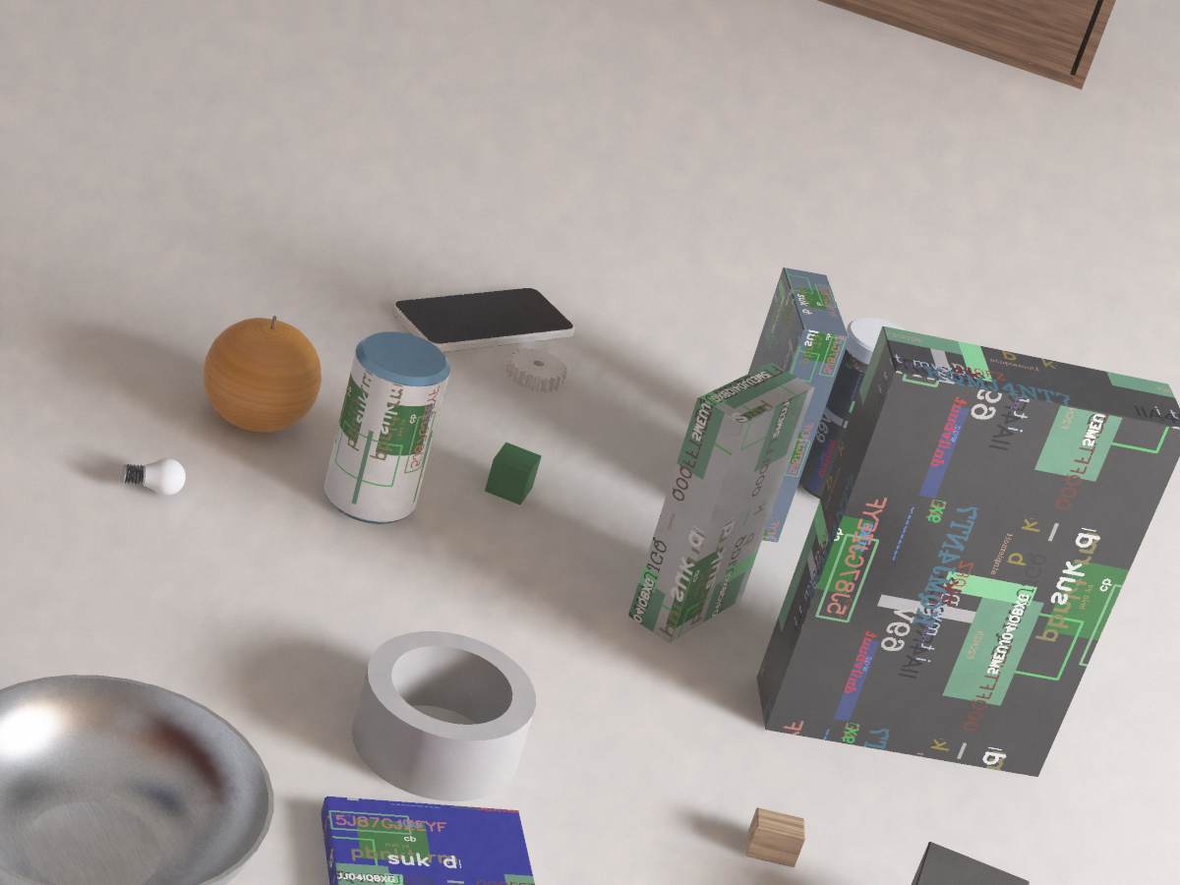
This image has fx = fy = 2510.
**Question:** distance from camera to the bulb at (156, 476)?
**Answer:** 1.70 m

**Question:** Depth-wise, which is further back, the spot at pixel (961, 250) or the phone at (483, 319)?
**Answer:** the spot at pixel (961, 250)

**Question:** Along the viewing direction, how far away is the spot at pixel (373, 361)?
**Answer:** 1.69 m

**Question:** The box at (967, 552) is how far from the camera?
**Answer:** 1.59 m

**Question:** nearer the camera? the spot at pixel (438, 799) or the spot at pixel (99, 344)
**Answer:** the spot at pixel (438, 799)

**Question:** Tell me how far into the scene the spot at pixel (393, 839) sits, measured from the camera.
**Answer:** 1.46 m

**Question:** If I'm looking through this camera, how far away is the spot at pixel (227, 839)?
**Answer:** 1.41 m

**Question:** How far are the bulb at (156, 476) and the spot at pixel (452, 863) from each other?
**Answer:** 0.40 m

